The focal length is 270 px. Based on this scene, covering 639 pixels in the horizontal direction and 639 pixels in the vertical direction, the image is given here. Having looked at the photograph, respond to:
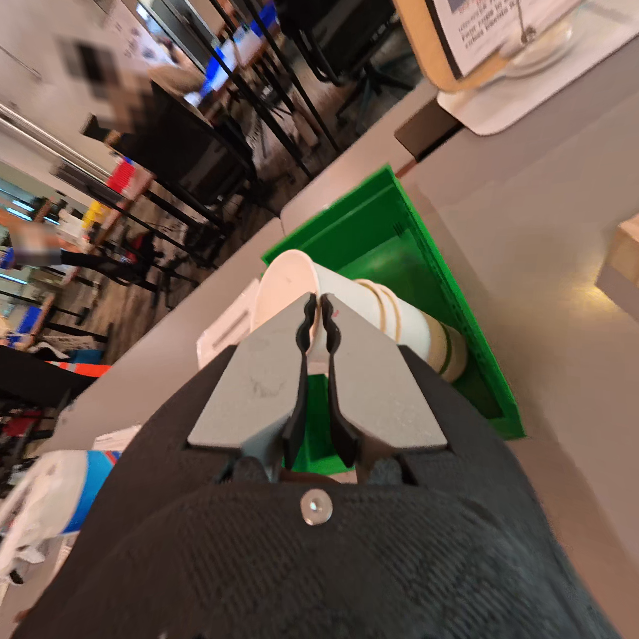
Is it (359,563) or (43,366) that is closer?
(359,563)

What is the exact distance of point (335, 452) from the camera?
297mm

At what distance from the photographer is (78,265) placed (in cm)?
226.7

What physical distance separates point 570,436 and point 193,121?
2018 millimetres

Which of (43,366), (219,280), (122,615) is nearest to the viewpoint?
(122,615)

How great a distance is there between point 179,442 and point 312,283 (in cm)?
10.4

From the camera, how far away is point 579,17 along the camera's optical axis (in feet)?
1.119

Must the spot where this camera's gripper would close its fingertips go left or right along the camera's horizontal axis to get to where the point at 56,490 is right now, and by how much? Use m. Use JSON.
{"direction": "left", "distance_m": 0.265}

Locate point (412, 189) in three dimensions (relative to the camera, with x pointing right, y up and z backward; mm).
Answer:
(142, 198, -408)

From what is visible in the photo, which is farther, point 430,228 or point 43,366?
point 43,366

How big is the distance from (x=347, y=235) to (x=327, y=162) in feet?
6.161

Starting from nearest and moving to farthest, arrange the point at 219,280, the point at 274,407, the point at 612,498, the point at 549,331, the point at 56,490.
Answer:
the point at 274,407 < the point at 612,498 < the point at 549,331 < the point at 56,490 < the point at 219,280

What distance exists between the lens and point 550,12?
0.232 metres

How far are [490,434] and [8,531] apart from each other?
431 millimetres

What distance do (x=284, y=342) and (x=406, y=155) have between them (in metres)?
0.471

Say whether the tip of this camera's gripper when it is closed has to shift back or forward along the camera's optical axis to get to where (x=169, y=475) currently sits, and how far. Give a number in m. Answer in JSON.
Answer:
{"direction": "back", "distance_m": 0.095}

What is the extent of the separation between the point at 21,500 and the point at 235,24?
400.5cm

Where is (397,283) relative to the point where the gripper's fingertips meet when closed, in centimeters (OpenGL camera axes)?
(10.6, 3.4, -20.9)

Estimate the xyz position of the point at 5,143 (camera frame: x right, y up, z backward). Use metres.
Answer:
(-5.466, 3.062, -4.666)

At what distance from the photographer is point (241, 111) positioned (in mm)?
3611

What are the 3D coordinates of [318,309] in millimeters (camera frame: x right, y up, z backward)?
(0, 5, -137)

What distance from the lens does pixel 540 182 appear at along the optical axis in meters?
0.301

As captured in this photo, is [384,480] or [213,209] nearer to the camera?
[384,480]

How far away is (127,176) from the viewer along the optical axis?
2284mm

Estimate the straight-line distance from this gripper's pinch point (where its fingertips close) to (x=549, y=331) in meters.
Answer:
0.235

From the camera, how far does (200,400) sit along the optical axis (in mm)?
75

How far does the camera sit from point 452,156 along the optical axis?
0.387 m
